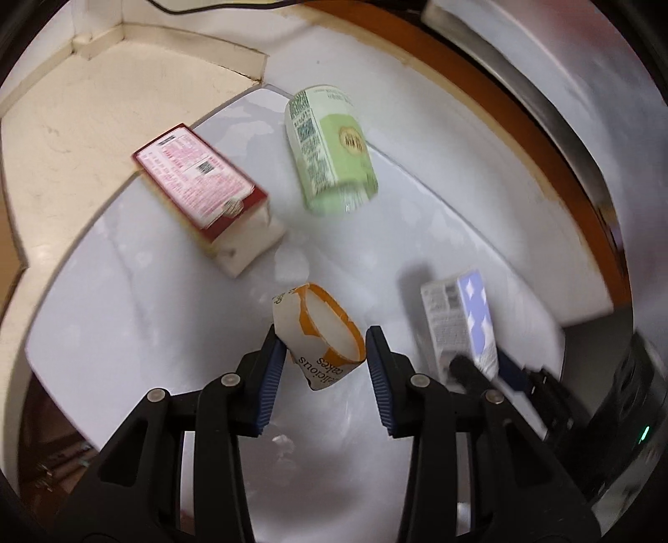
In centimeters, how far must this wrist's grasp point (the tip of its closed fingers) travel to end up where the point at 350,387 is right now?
7.0

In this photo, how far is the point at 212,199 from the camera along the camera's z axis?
0.503ft

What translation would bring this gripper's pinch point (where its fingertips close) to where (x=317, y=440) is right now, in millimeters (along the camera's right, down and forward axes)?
(-8, 88, 21)

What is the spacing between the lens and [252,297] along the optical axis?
17.1 cm

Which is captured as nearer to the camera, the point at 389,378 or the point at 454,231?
the point at 389,378

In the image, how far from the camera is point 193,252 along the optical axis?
0.542ft

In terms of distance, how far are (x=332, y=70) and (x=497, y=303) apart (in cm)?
32.2

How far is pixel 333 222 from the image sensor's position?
212 millimetres

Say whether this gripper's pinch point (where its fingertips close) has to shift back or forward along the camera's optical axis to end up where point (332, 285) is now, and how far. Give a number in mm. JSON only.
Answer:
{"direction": "forward", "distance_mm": 63}

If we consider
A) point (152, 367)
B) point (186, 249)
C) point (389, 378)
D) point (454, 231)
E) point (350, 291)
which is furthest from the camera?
point (454, 231)

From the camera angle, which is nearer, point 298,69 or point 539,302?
point 298,69

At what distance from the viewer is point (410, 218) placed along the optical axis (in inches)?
9.66

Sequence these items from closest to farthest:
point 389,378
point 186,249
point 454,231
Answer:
1. point 389,378
2. point 186,249
3. point 454,231

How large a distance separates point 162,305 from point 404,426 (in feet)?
0.524

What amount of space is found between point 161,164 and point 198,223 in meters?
0.061

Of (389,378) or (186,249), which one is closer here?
(389,378)

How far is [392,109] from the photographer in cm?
22.5

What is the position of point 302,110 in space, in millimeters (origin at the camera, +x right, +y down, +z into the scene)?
(-23, -133, 191)

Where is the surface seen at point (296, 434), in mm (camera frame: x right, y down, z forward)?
(-23, 116, 149)

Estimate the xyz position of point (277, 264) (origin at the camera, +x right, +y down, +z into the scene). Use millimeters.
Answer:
(-37, -1, 184)

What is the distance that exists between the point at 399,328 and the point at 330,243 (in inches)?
3.52

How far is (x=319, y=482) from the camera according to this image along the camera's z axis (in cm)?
14.0

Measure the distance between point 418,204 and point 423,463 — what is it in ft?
0.823

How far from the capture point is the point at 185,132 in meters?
0.163

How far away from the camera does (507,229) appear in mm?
265

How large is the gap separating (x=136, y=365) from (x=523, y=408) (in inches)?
16.52

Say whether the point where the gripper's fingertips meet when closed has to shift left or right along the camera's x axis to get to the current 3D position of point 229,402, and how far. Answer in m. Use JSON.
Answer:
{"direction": "left", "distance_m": 0.029}
